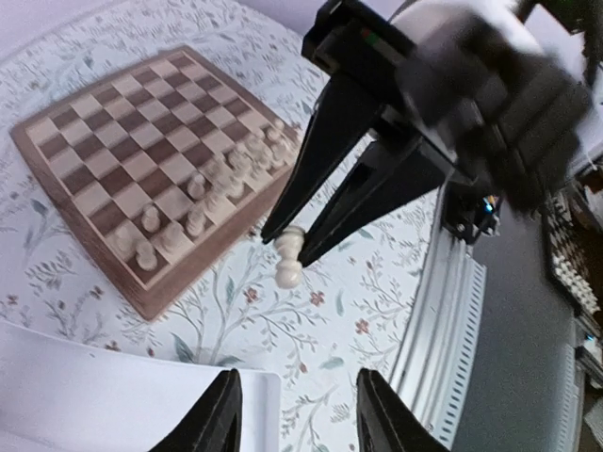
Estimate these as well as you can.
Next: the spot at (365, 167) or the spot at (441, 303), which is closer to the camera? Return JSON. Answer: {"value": "spot at (365, 167)"}
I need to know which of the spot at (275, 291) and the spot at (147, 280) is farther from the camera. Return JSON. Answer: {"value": "spot at (275, 291)"}
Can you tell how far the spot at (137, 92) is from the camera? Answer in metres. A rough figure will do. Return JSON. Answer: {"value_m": 0.35}
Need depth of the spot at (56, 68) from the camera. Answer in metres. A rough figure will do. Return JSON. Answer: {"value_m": 0.34}
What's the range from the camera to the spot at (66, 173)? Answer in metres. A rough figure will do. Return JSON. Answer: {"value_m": 0.27}
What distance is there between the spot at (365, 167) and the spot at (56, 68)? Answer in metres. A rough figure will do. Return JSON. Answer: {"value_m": 0.48}
